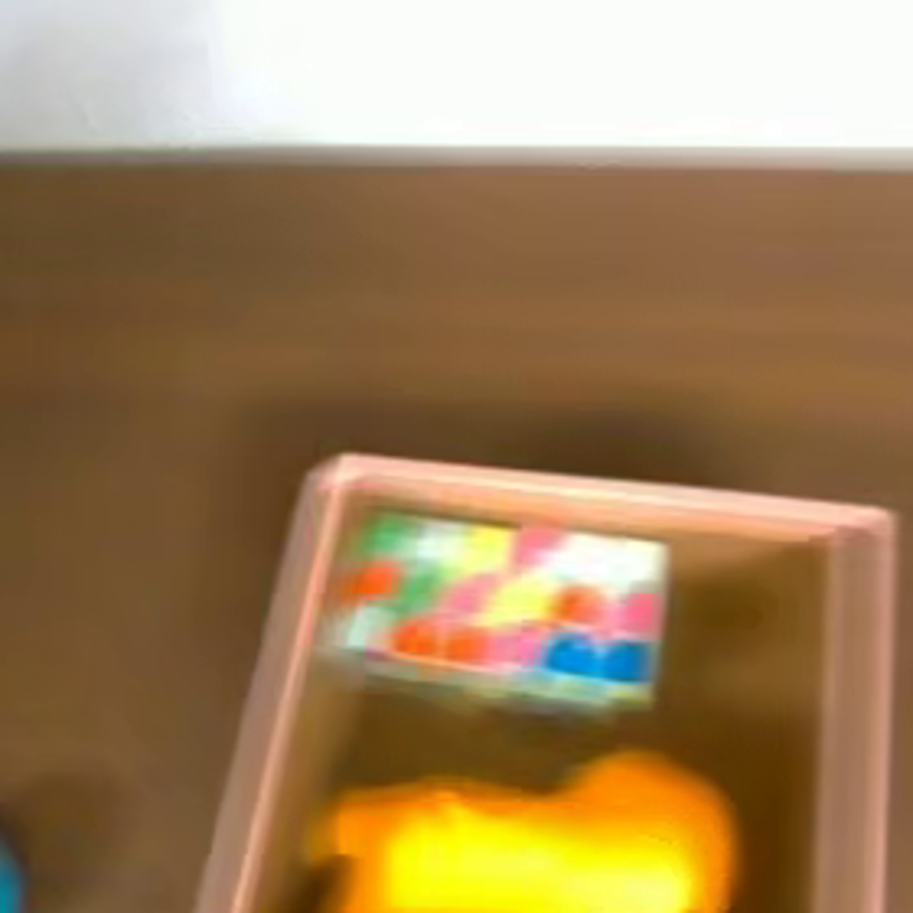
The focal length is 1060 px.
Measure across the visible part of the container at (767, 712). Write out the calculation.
Actual span ≈ 20.2 cm
Edges: (241, 743), (886, 771)
Span in pixels = √((886 − 241)² + (771 − 743)²) = 646 px
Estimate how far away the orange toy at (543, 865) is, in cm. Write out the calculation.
Actual span ≈ 14.0 cm
Edges: (330, 896), (734, 838)
Span in pixels = √((734 − 330)² + (896 − 838)²) = 408 px
Depth = focal length × actual span ÷ span in pixels = 1060 × 14.0 ÷ 408 = 36.4 cm
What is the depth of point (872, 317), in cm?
47.6
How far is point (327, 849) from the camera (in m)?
0.39
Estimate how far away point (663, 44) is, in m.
0.47
